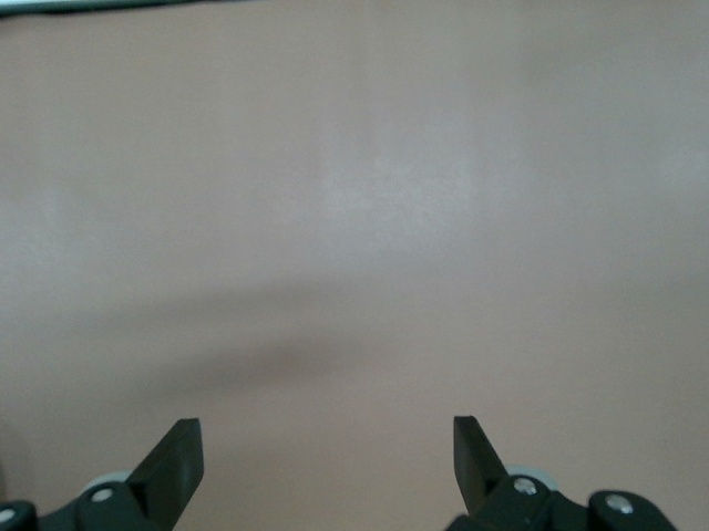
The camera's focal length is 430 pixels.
Input: Please report the distance between the lens and the spot at pixel (661, 345). Tell me briefly.
Output: Along the camera's viewing axis, the spot at pixel (661, 345) is 22.6 in out.
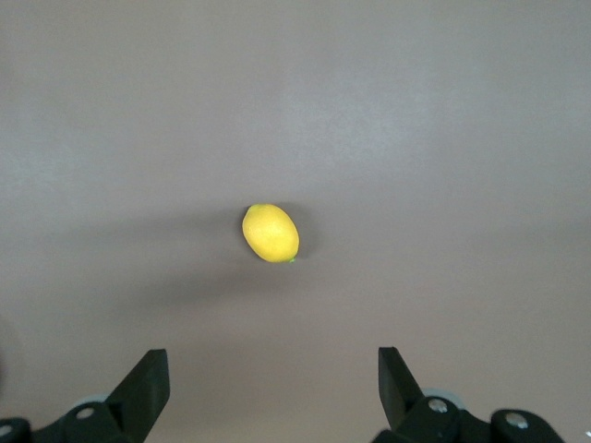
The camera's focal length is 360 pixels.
Input: Please report the distance between the lens and the spot at pixel (288, 273). Tell me briefly.
Output: Along the camera's viewing axis, the spot at pixel (288, 273) is 20.3 in out.
